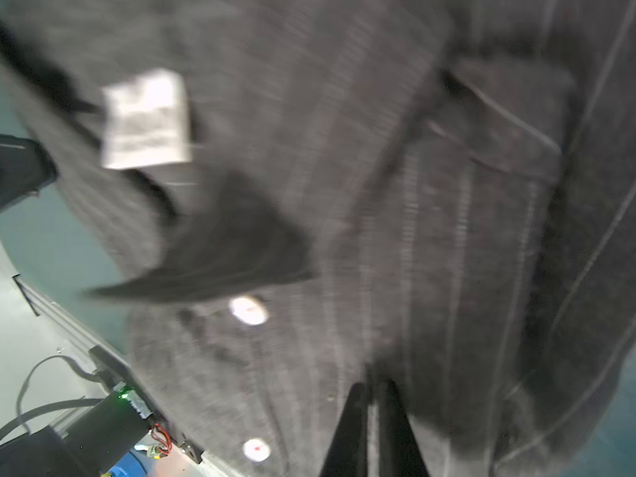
**is point column 51, row 368 more distant from the lens than point column 546, row 264**
yes

**Distance of point column 4, row 191 from the lens?**
6.0 in

**which of point column 469, row 234 and point column 514, row 450 does the camera see from farther away**
point column 514, row 450

**Does point column 595, row 200 fall at a range of less than 3.8 in from the camera?**
yes

**What's the range from the camera to point column 106, row 423?**
15.4 in

